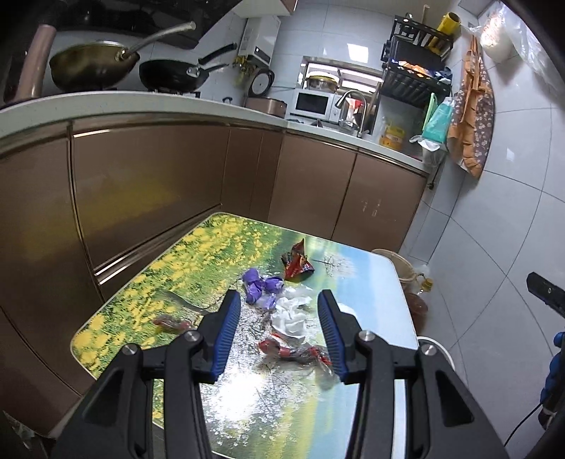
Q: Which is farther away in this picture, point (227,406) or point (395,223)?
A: Point (395,223)
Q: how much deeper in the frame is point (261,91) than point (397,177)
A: 0.422 metres
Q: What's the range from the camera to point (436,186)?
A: 0.883 metres
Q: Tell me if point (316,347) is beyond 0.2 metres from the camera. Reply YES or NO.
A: YES
